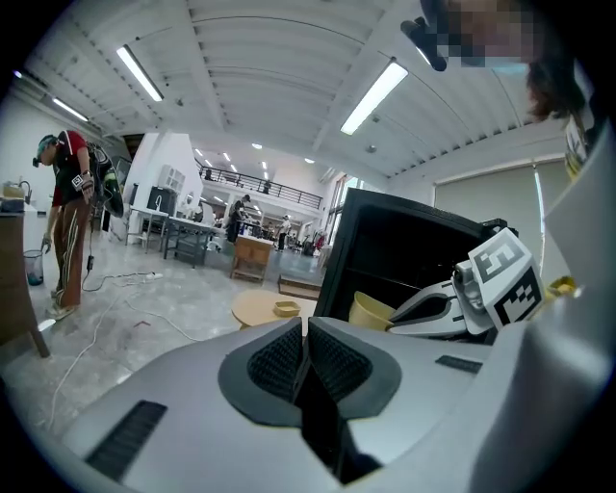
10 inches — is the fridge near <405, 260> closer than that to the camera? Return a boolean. false
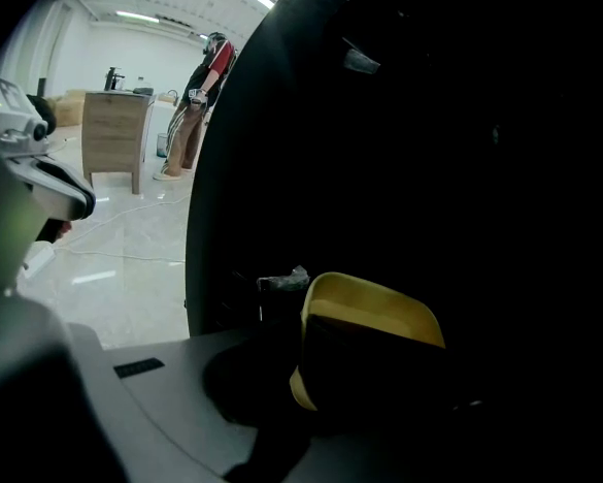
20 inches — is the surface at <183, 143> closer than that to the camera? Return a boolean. false
